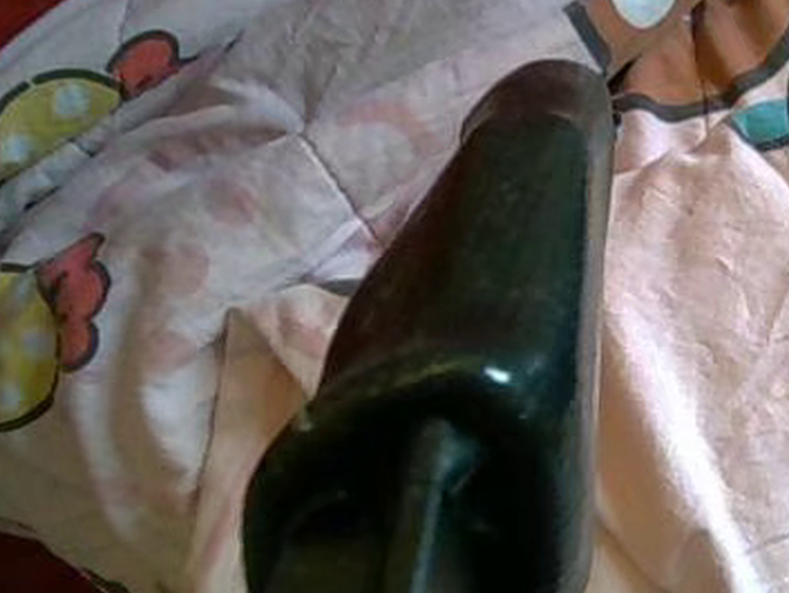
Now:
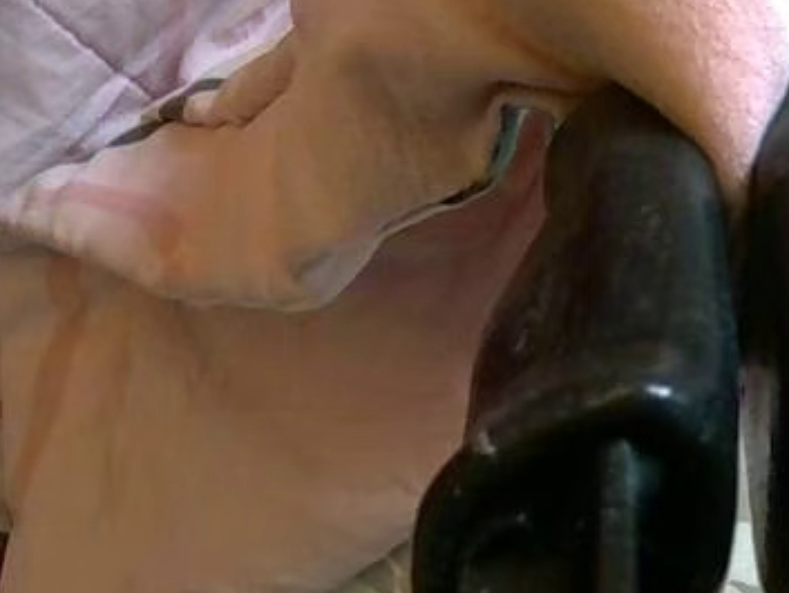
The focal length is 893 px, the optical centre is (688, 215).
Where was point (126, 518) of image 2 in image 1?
out of view
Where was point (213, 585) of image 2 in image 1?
out of view
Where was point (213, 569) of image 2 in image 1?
out of view
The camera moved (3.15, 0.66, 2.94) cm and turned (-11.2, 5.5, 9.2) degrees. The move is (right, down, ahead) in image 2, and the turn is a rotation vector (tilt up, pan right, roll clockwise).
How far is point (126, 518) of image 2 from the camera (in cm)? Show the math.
Same point in image 1: out of view, so can't triangulate
Depth by eye ≈ 28.6 cm
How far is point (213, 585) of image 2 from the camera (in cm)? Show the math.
Same point in image 1: out of view, so can't triangulate
Depth by eye ≈ 28.4 cm
